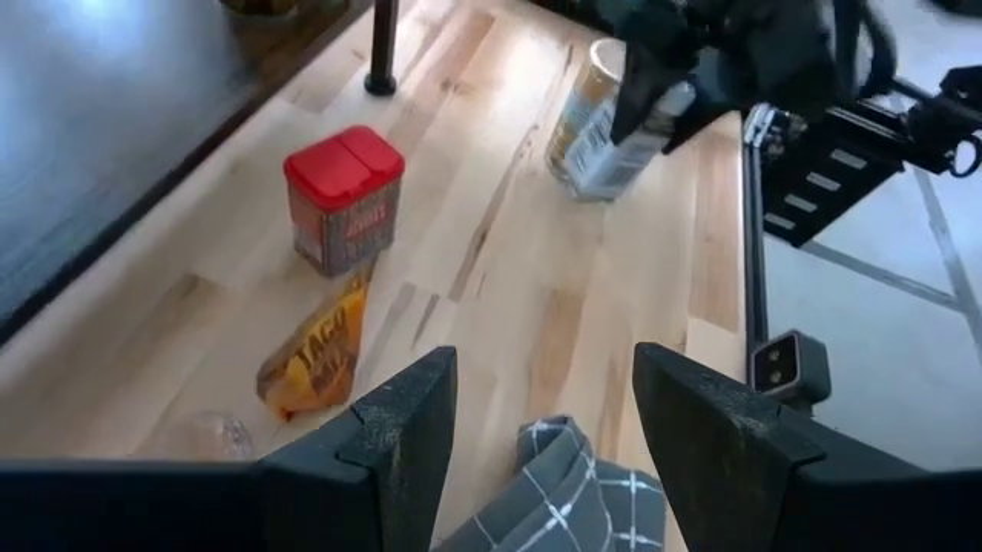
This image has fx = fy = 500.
[request] how far up or down should you move the gripper, in its own frame, to line up on the orange packet? Use a full sentence.
[reply] To bring the jaws onto the orange packet vertically in the wrist view, the gripper should travel 7.1cm down.
[request] How much must you move, and which ways, to put your fingers on the red-lidded spice tin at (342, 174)? Use a full sentence.
[reply] The hand-frame displacement from the fingertips to the red-lidded spice tin is 10.0cm to the left, 1.4cm up and 19.9cm forward.
[request] How far ahead of your fingertips is the orange packet, counting only the way the gripper faces? Use a full sentence.
[reply] Moving straight along its axis, the tool tip reaches the level of the orange packet after 11.2cm.
[request] Is the orange packet found on the right side of the jaws from the camera's view? (Y/N)
[reply] N
